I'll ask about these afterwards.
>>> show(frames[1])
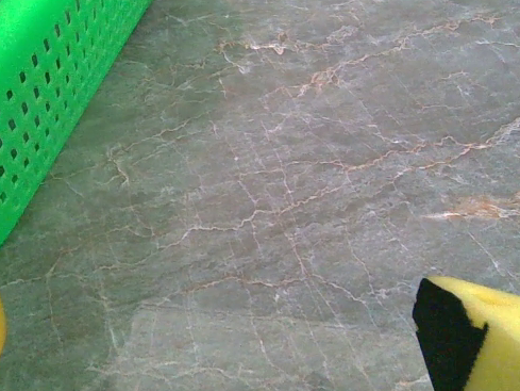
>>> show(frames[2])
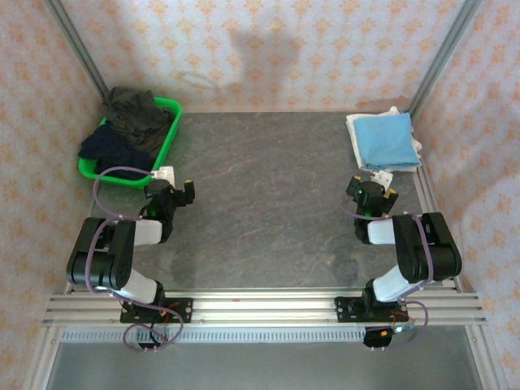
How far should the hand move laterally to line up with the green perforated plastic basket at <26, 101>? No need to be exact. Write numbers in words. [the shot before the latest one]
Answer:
Six centimetres left.
